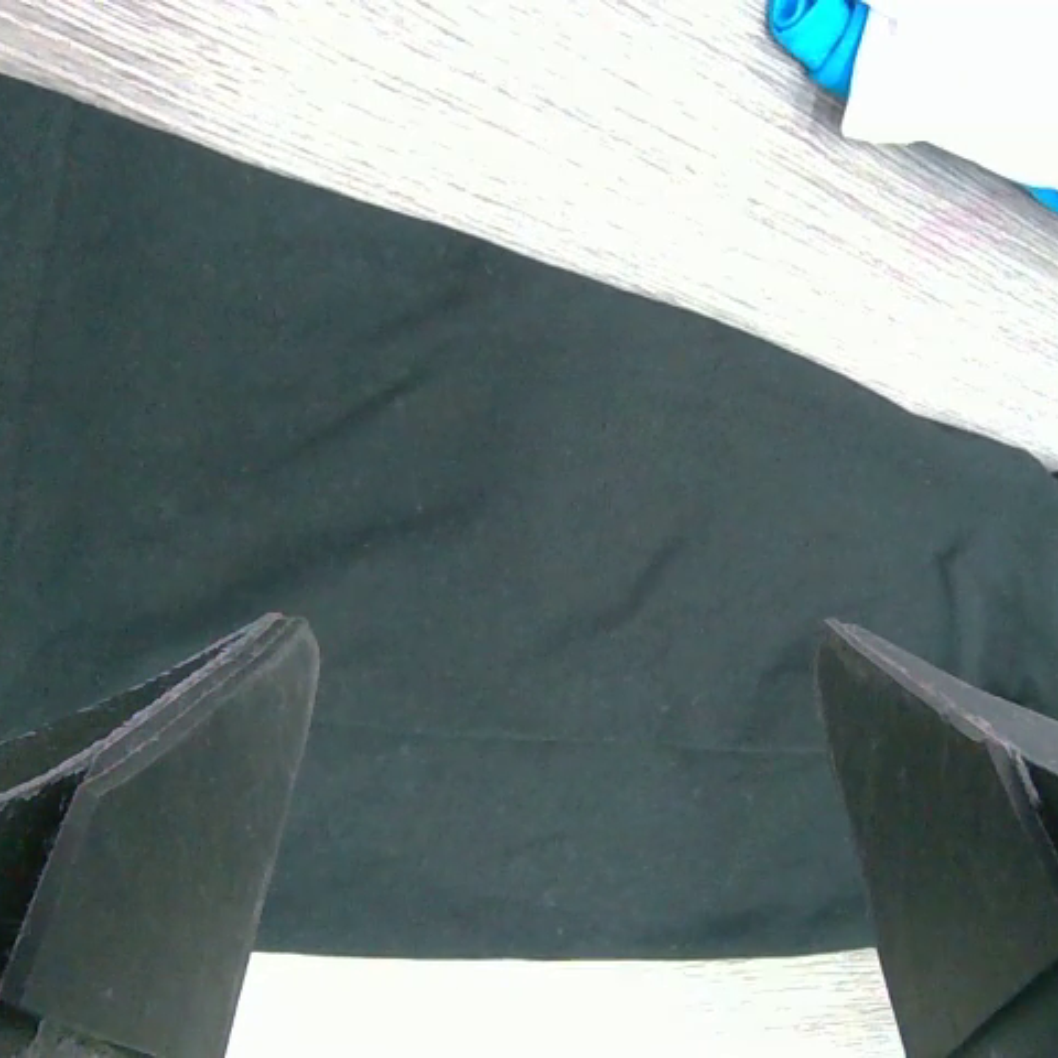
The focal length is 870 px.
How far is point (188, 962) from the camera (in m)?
0.101
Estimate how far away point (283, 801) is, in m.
0.133
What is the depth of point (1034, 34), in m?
0.266
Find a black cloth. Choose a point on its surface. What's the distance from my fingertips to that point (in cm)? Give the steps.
Where the fingertips would meet: at (562, 640), depth ≈ 14.9 cm
Black cloth: at (206, 391), depth ≈ 21.6 cm
Ahead = object depth - fingertip depth = 21.6 - 14.9 = 6.7 cm
Right of the fingertips ≈ -9.1 cm
Down from the fingertips ≈ -5.4 cm
Total distance = √(ahead² + right² + down²) = √(6.7² + (-9.1)² + (-5.4)²) = 12.5 cm
